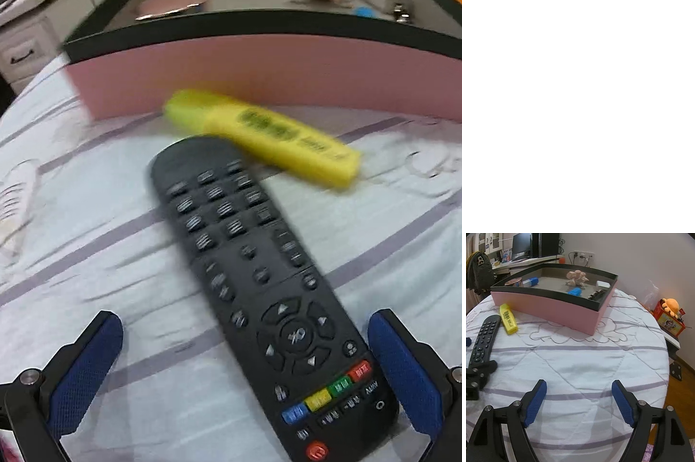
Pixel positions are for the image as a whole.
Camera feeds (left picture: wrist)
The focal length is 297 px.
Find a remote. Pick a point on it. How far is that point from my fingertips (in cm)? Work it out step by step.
Where the fingertips would meet: pixel (241, 304), depth ≈ 13.1 cm
Remote: pixel (264, 292), depth ≈ 10.2 cm
Forward = object depth − fingertip depth = 10.2 − 13.1 = -2.9 cm
Right of the fingertips ≈ 0.8 cm
Down from the fingertips ≈ -1.2 cm
Straight-line distance = √(forward² + right² + down²) = √((-2.9)² + 0.8² + (-1.2)²) = 3.2 cm
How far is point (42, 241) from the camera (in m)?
0.13
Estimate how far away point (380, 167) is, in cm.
13.5
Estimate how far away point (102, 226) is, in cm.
12.9
